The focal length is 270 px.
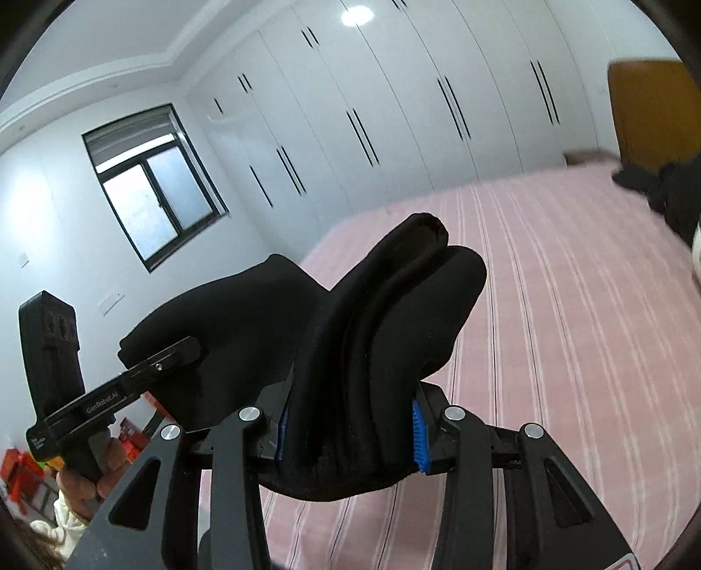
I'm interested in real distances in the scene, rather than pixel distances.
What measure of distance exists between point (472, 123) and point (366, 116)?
0.81 m

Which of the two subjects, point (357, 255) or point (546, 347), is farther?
point (357, 255)

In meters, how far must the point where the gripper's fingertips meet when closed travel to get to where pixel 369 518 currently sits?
0.38

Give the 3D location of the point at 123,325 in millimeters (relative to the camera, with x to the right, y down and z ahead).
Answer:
(-1809, 242, 1579)

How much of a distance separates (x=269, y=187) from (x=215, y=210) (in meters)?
0.62

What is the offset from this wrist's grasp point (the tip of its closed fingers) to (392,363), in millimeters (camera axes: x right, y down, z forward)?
(15, -11, -30)

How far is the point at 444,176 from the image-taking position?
6.202 feet

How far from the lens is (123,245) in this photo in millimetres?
1603

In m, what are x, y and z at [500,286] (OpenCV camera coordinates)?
(0.384, -0.023, 0.620)

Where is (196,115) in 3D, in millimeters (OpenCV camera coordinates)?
(-1585, -1858, 1989)

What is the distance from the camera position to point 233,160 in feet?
7.54

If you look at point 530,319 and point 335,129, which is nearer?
point 530,319

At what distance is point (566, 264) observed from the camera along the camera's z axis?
551mm

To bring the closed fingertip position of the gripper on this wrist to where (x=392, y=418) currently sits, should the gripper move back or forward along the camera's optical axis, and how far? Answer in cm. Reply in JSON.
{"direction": "back", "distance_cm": 4.1}

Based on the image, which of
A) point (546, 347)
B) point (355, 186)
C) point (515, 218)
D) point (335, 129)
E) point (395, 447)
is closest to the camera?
point (395, 447)

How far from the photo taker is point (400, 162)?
193.7 centimetres

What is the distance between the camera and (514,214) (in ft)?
2.86

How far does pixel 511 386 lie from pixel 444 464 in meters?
0.45

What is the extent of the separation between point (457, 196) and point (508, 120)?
0.99m

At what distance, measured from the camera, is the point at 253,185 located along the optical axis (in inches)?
97.16

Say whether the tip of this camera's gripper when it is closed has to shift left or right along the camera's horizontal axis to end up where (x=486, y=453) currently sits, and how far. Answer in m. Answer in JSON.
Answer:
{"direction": "right", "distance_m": 0.035}

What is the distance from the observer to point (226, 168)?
2.39 meters

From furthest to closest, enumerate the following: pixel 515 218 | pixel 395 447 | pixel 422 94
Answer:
pixel 422 94
pixel 515 218
pixel 395 447

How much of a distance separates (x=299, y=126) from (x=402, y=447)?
2401 mm

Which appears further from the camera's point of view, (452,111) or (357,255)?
(452,111)

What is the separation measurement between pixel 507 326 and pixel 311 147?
2.13m

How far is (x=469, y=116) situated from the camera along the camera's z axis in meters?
1.51
